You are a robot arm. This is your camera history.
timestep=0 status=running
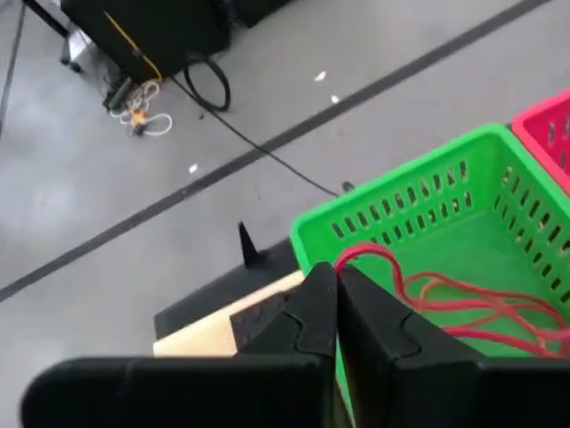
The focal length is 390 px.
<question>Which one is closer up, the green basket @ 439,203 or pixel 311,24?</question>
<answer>The green basket @ 439,203 is closer.</answer>
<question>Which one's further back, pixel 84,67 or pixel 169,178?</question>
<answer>Farther: pixel 84,67</answer>
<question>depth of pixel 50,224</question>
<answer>7.0 ft, roughly.</answer>
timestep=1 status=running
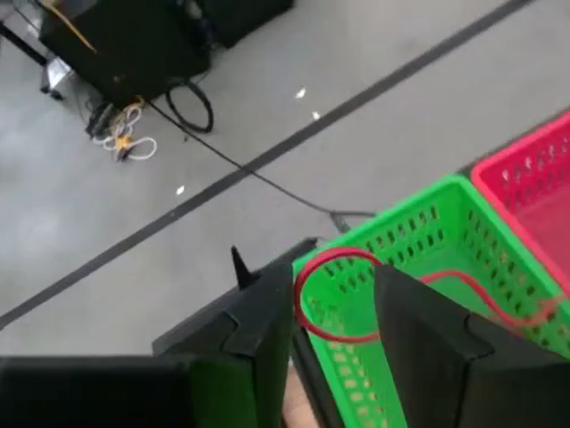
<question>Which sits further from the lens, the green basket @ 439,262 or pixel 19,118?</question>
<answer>My answer is pixel 19,118.</answer>
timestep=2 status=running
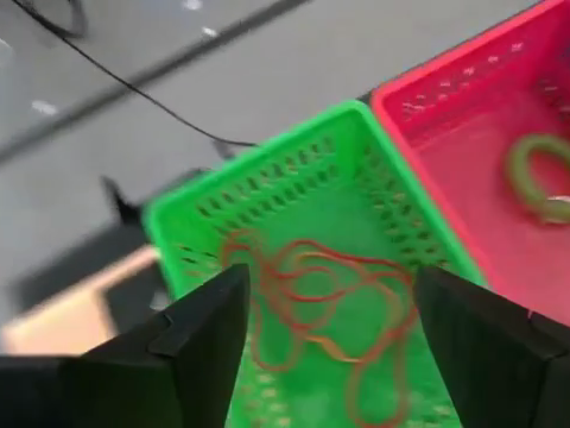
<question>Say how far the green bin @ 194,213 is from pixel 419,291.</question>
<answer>Somewhere around 0.4 ft.</answer>
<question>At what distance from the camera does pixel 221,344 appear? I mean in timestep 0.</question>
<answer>1.3 ft or so.</answer>
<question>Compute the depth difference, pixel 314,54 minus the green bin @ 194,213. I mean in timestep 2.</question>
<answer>Pixel 314,54 is 0.8 ft farther back.</answer>
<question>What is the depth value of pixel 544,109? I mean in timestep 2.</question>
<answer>Estimated at 0.7 ft.</answer>
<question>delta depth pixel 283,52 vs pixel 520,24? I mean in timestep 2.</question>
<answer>It's 0.9 ft farther away.</answer>
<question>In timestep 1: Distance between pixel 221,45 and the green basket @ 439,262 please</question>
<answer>Straight line: 7.6 ft.</answer>
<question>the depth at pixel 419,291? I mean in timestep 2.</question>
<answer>Estimated at 0.3 ft.</answer>
